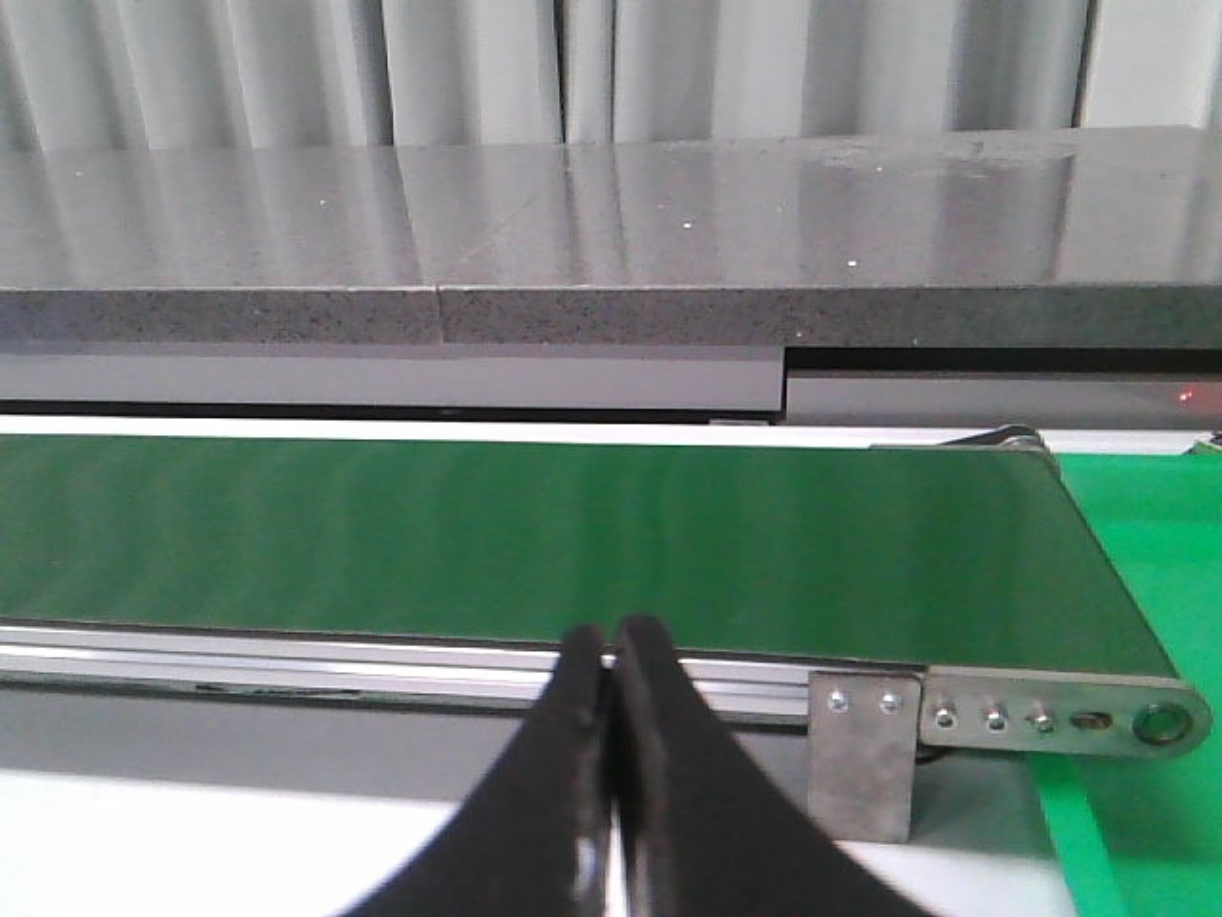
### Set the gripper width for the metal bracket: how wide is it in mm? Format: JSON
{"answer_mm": 33}

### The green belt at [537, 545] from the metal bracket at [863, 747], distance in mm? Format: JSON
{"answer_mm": 139}

